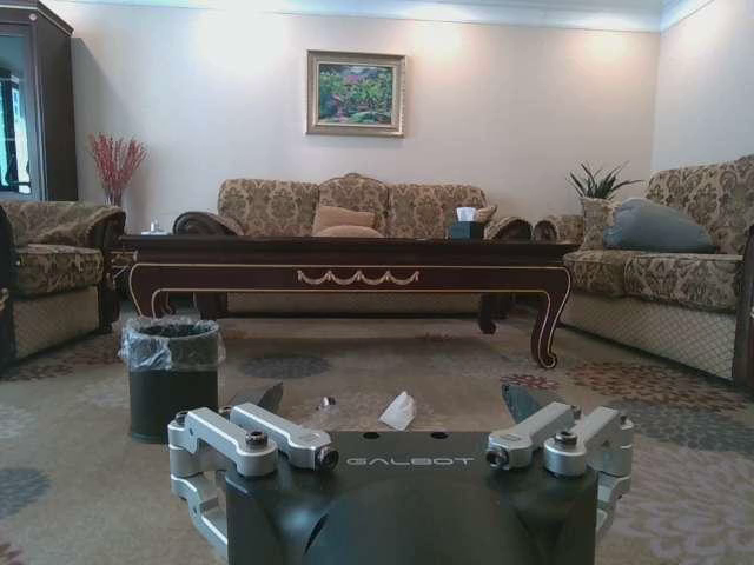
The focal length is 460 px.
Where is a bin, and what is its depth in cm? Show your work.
Location: (173, 353)
Edges: (130, 380), (217, 380)
Size in the image = 217 − 130 = 87 px
Actual size ≈ 20.6 cm
Depth = focal length × actual size ÷ size in the image = 460 × 20.6 ÷ 87 = 108.9 cm
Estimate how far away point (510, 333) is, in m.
2.561
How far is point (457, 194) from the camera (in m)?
3.616
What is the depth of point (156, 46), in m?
3.618
